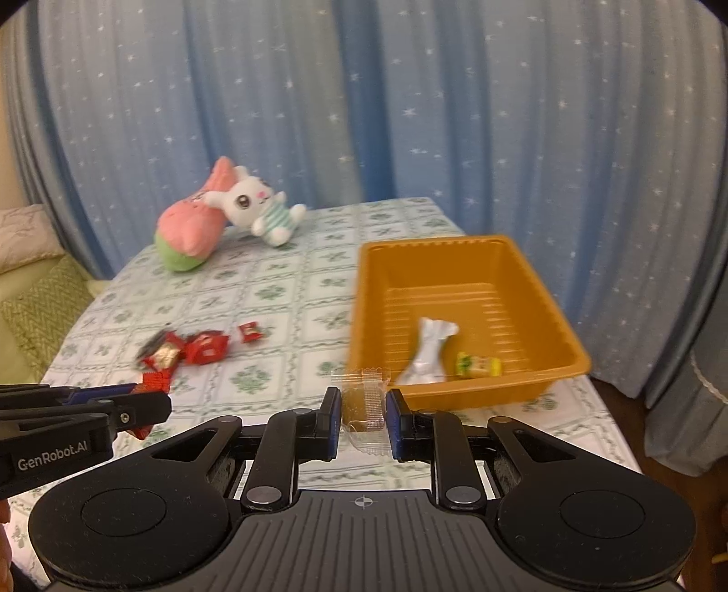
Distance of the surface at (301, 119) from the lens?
0.772 m

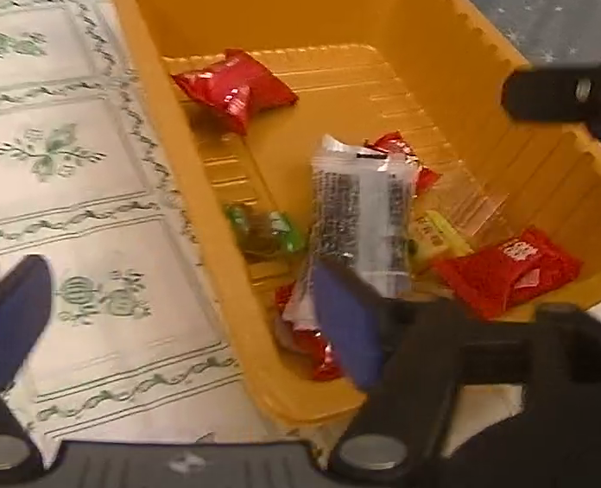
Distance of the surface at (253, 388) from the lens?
0.192 m

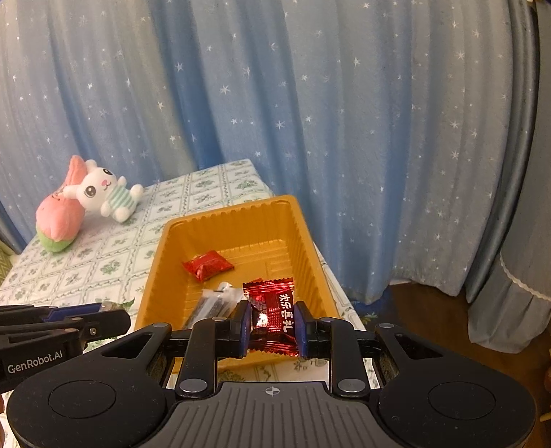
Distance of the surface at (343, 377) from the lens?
0.059 m

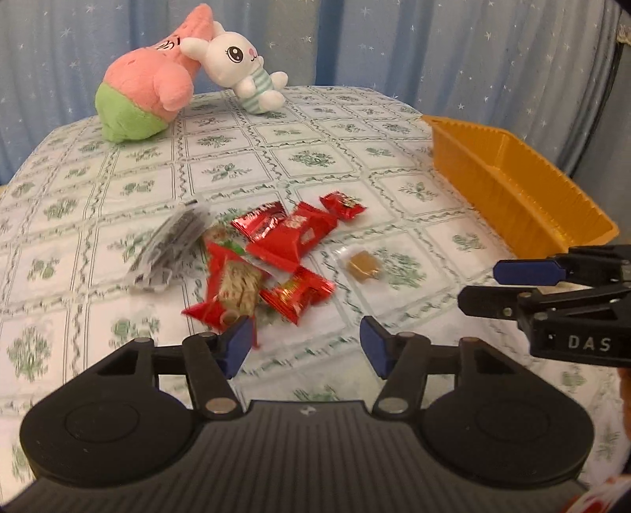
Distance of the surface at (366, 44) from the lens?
0.626 m

